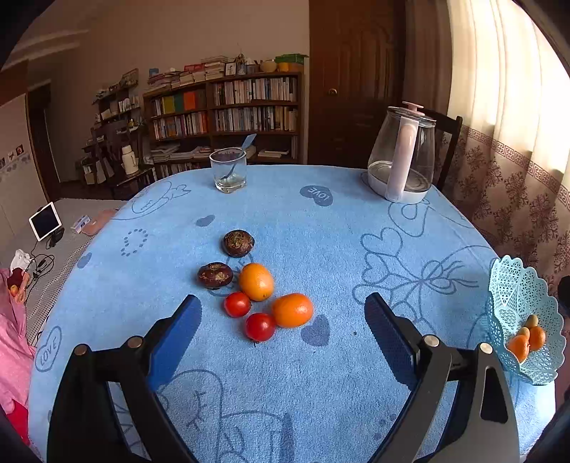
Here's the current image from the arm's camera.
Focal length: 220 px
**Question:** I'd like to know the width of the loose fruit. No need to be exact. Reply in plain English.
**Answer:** It measures about 44 mm.

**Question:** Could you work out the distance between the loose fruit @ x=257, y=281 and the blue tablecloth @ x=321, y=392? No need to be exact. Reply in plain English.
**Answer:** It comes to 128 mm.

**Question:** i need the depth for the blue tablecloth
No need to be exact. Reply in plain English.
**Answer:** Approximately 154 mm.

